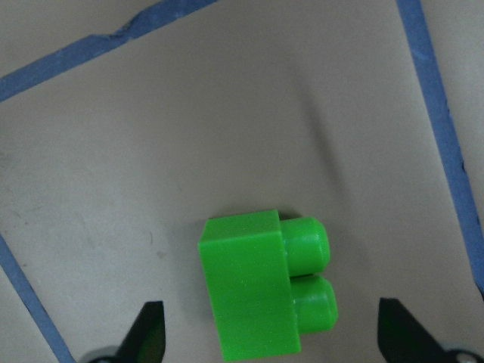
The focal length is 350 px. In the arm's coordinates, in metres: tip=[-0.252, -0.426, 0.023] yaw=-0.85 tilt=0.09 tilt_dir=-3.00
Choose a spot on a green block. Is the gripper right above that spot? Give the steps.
Green block: pixel (255, 255)
Where the gripper would land: (269, 308)
Gap right in the image ≈ -0.006 m
Gap up in the image ≈ 0.027 m
Image right, in the arm's axes = (cos(yaw), sin(yaw)) = (cos(-0.85), sin(-0.85)) = (0.660, -0.751)
Image up, in the arm's axes = (-sin(yaw), cos(yaw)) = (0.751, 0.660)
Move = gap right × image right + gap up × image up = -0.006 × (0.660, -0.751) + 0.027 × (0.751, 0.660) = (0.016, 0.022) m
New position = tip + move = (-0.252, -0.426) + (0.016, 0.022) = (-0.236, -0.404) m
Distance to move = √(0.016² + 0.022²) = 0.027 m
Lined up (within 0.02 m)? 0.027 ≥ 0.02, so no
